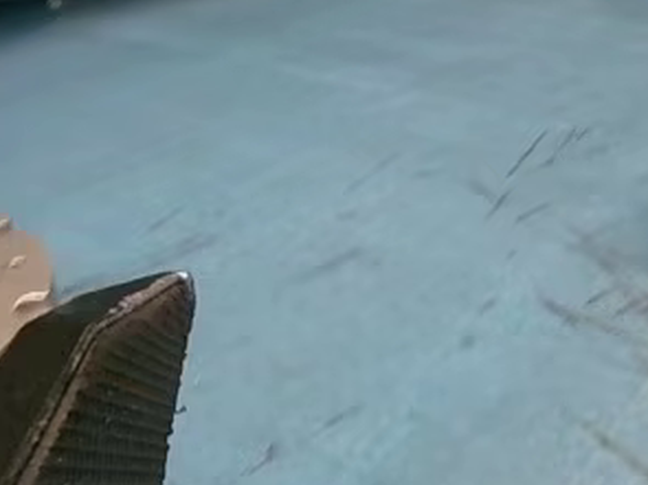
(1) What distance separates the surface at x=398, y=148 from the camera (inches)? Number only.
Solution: 12.3
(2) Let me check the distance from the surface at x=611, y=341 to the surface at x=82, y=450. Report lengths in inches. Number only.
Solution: 6.0
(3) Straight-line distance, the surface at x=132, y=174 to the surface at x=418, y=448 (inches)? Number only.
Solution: 6.7
